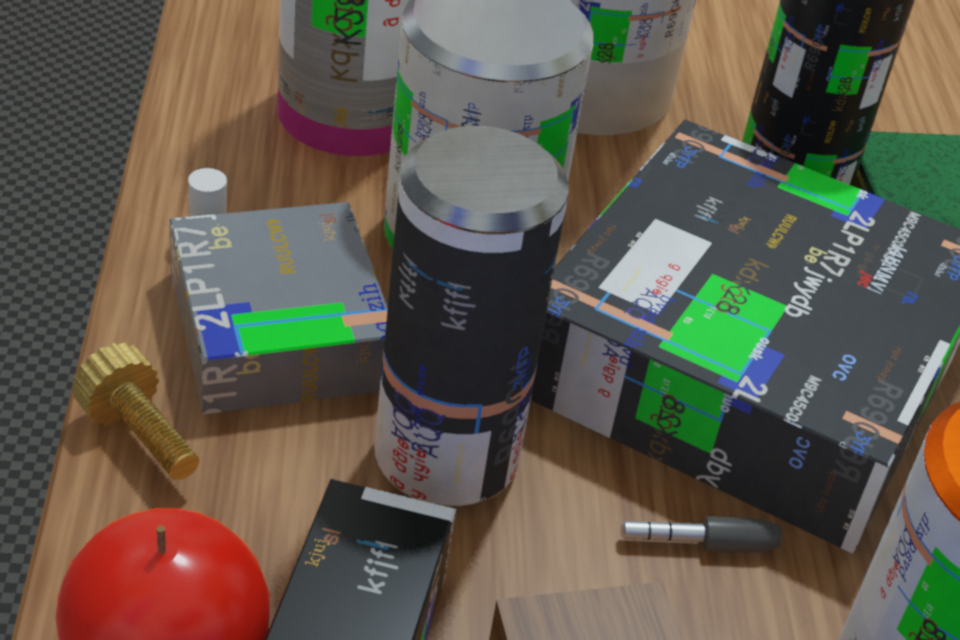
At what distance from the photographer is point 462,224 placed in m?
0.48

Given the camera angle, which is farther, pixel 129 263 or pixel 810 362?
pixel 129 263

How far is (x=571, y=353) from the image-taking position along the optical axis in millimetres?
584

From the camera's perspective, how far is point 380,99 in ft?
2.28

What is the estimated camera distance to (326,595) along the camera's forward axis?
1.588 ft

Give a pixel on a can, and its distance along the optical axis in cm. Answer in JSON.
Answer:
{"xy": [466, 311], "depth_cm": 49.7}

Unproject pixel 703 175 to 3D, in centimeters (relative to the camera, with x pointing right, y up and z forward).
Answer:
(9.2, 5.9, 65.1)

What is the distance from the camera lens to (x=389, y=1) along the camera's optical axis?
2.175ft

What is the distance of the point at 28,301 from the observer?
1.67 metres

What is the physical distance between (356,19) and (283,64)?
0.176ft

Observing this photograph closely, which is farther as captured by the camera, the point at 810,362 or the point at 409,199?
the point at 810,362

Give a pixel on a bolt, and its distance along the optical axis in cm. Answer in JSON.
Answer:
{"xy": [128, 399], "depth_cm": 56.1}

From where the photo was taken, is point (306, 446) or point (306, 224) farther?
point (306, 224)

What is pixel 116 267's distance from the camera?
0.64m

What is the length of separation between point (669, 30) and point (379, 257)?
0.18 meters

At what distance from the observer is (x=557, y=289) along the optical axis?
0.59 meters

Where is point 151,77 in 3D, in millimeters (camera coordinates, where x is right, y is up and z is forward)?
(-154, 114, 742)

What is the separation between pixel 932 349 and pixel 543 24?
0.624 ft

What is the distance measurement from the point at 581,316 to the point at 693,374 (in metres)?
0.05
